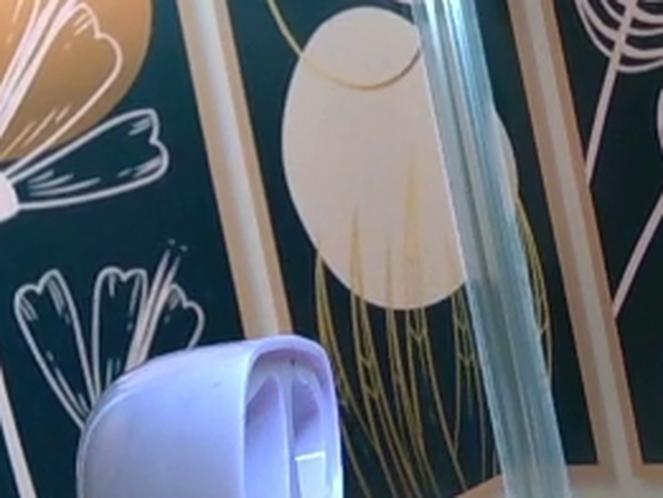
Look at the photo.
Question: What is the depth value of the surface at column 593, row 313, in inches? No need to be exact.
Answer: 33 in

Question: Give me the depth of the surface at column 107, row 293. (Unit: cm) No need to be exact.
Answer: 63 cm

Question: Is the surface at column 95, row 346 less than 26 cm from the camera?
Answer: nope

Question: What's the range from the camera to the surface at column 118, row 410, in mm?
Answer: 83 mm

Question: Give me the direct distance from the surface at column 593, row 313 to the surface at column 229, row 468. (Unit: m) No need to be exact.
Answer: 0.80 m

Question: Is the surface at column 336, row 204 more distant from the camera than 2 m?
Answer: nope

